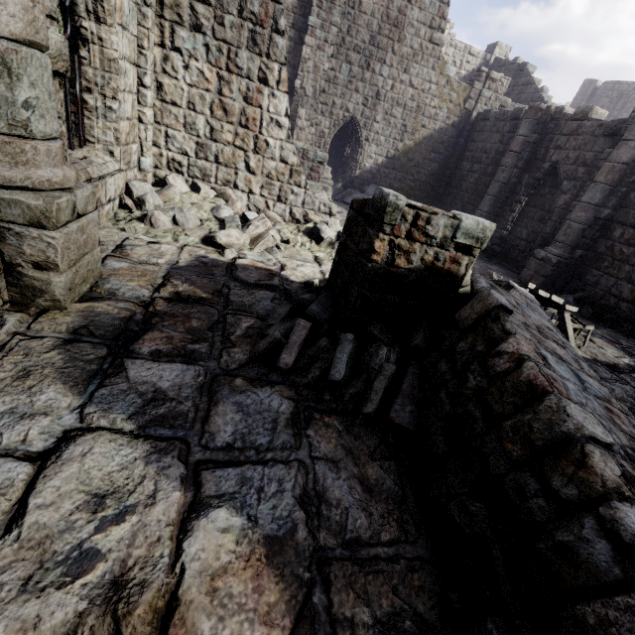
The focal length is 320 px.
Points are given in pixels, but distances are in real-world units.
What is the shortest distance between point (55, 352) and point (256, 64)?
7.19 meters

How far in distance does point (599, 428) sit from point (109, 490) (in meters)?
3.26

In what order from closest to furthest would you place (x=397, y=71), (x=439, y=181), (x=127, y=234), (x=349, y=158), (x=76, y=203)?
(x=76, y=203) < (x=127, y=234) < (x=397, y=71) < (x=439, y=181) < (x=349, y=158)

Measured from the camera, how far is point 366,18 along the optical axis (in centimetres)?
1452

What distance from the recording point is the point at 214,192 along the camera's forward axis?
804cm

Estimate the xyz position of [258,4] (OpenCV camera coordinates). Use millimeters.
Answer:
(-1209, -6409, 6500)

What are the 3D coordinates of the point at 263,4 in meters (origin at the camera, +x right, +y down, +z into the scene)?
(-1.11, -6.42, 6.51)

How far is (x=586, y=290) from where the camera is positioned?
1036 centimetres

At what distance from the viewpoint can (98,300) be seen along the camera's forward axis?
3.95m

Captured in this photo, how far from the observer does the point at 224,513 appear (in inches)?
87.6

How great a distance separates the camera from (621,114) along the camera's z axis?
27.1m

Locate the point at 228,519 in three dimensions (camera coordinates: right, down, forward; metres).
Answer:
(-0.62, 1.40, 2.20)

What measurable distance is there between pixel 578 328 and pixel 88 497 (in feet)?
28.7

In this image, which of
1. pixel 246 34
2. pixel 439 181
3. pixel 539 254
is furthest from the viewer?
pixel 439 181

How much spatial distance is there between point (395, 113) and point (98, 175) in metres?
15.9

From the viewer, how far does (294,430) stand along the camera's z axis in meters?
3.02

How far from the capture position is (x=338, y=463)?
2.83m

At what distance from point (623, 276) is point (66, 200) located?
1322cm

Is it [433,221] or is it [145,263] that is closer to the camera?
[433,221]

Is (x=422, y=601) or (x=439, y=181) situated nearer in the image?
(x=422, y=601)

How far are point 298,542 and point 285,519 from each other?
171 millimetres

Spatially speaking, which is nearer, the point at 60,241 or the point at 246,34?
the point at 60,241

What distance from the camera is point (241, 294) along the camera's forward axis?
16.7 feet
